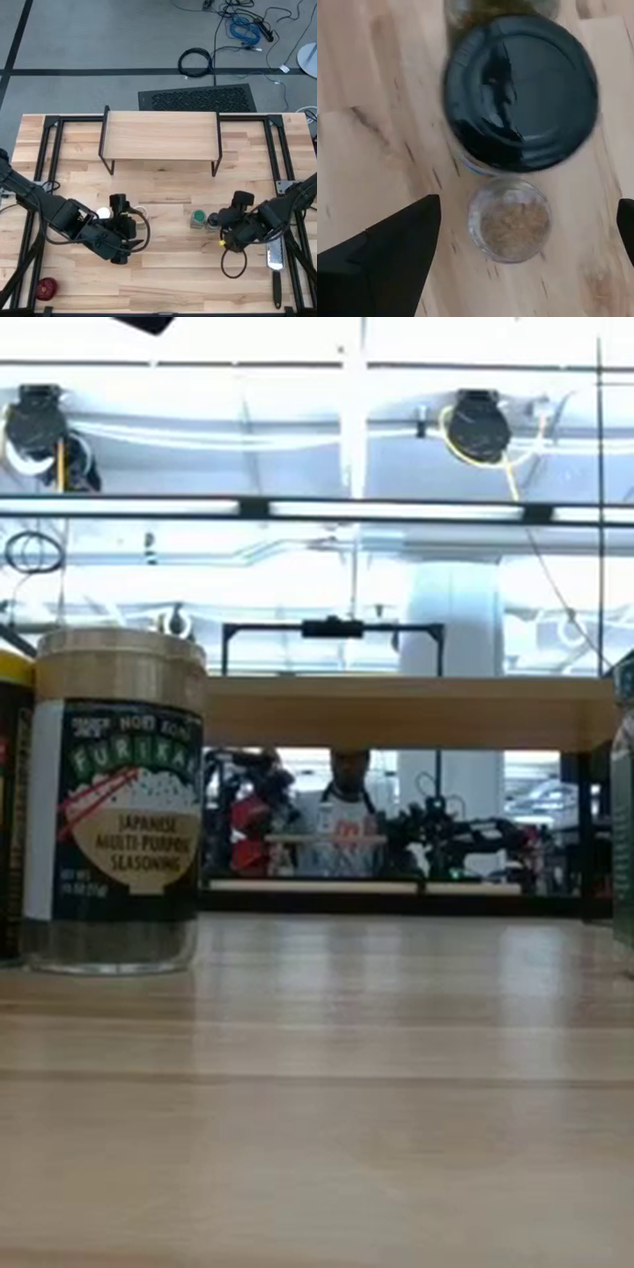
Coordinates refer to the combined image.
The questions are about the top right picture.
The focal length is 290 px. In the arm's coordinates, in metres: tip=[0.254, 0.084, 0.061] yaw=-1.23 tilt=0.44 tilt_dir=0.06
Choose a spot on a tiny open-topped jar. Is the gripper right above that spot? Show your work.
Tiny open-topped jar: at (509, 219)
Spot straight below the gripper: (525, 205)
Offset right in the picture ≈ -0.007 m
Offset up in the picture ≈ -0.006 m
Picture right, in the arm's axes = (cos(yaw), sin(yaw)) = (cos(-1.23), sin(-1.23)) = (0.334, -0.942)
Picture up, in the arm's axes = (-sin(yaw), cos(yaw)) = (0.942, 0.334)
Move = offset right * picture right + offset up * picture up = -0.007 * (0.334, -0.942) + (-0.006) * (0.942, 0.334) = (-0.008, 0.005) m
New position = tip + move = (0.254, 0.084) + (-0.008, 0.005) = (0.246, 0.089) m
Distance to move = sqrt((-0.008)^2 + 0.005^2) = 0.009 m
Lined up (within 0.02 m)? 0.009 < 0.02, so yes
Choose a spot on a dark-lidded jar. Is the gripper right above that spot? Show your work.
Dark-lidded jar: at (520, 92)
Spot straight below the gripper: (525, 205)
Offset right in the picture ≈ -0.011 m
Offset up in the picture ≈ 0.034 m
Picture right, in the arm's axes = (cos(yaw), sin(yaw)) = (cos(-1.23), sin(-1.23)) = (0.334, -0.942)
Picture up, in the arm's axes = (-sin(yaw), cos(yaw)) = (0.942, 0.334)
Move = offset right * picture right + offset up * picture up = -0.011 * (0.334, -0.942) + 0.034 * (0.942, 0.334) = (0.028, 0.022) m
New position = tip + move = (0.254, 0.084) + (0.028, 0.022) = (0.282, 0.106) m
Distance to move = sqrt(0.028^2 + 0.022^2) = 0.036 m
Lined up (within 0.02 m)? 0.036 >= 0.02, so no
